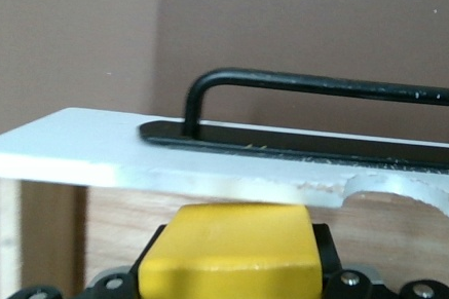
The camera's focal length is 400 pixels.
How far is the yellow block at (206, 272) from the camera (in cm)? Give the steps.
Actual span ≈ 5.0 cm
Endpoints: (139, 272), (321, 272)
Span in pixels = 321 - 139 = 182 px
Distance from the camera = focal length * actual span / span in pixels = 400 * 5.0 / 182 = 11.0 cm
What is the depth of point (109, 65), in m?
0.322
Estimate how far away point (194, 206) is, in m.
0.148
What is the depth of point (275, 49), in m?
0.319
